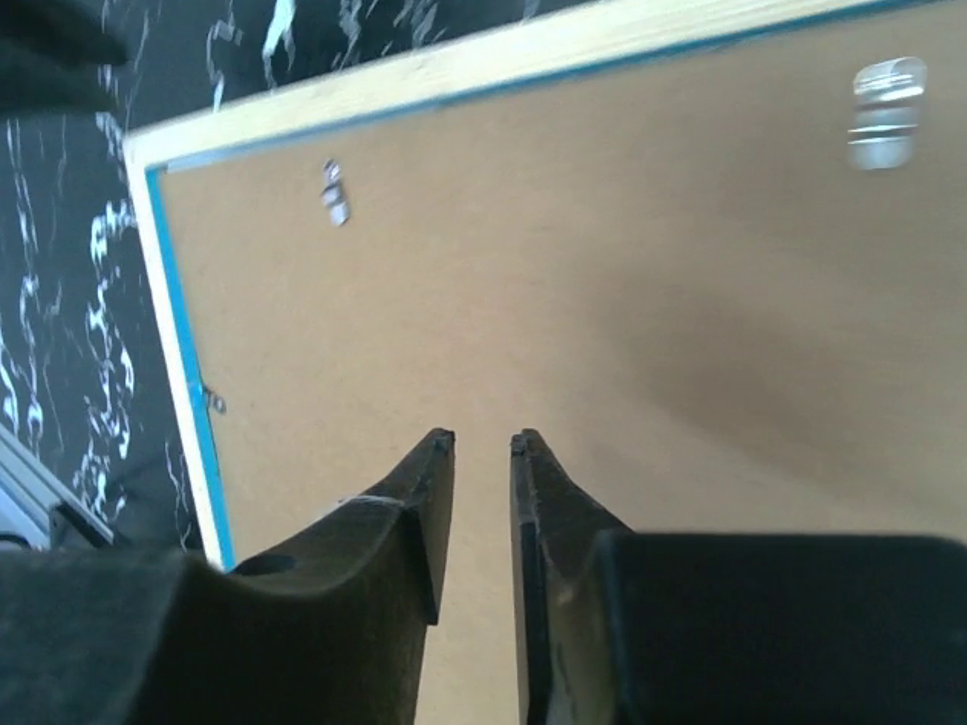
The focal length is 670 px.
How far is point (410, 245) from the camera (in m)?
0.24
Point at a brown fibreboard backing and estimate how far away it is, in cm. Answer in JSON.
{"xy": [800, 343], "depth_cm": 17.2}
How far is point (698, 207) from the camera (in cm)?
17.6
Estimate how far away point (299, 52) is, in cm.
25.6
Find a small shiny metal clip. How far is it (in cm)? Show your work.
Location: (891, 81)
Opposite edges: (882, 169), (892, 59)
Apparent span = √((892 - 882)² + (169 - 59)²) = 110 px
True span ≈ 2.3 cm
Distance from the camera = focal length · true span / apparent span = 670 · 2.3 / 110 = 14.0 cm
